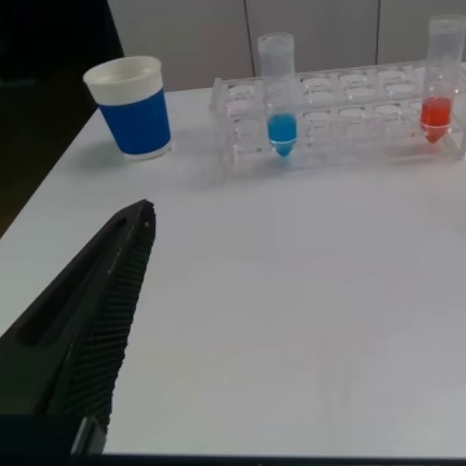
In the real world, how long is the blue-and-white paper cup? 0.104m
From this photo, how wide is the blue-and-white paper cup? 0.063m
